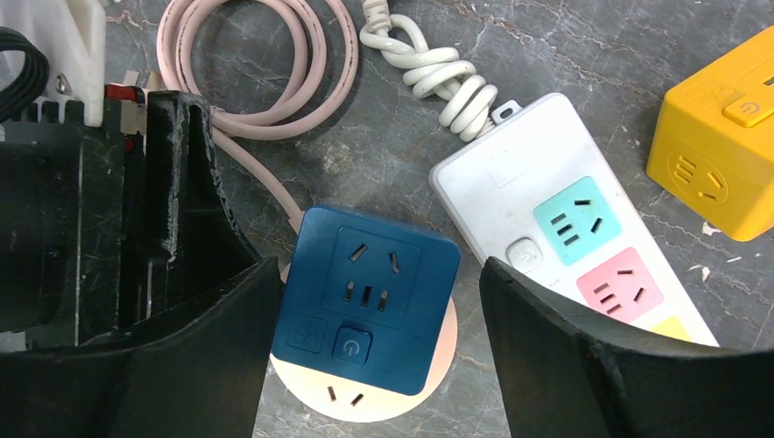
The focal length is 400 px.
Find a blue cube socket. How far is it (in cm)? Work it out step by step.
Pixel: (374, 265)
Edges: (343, 376), (387, 219)
Span in the image = sqrt((387 - 343)**2 + (376 - 219)**2) = 163 px
True span ~ 6.0 cm
Distance from the camera = focal length * true span / span in the image = 400 * 6.0 / 163 = 14.7 cm
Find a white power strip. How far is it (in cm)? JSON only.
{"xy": [528, 187], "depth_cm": 19.5}
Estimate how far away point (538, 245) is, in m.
0.20
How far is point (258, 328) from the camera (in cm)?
12.0
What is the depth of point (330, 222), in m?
0.14
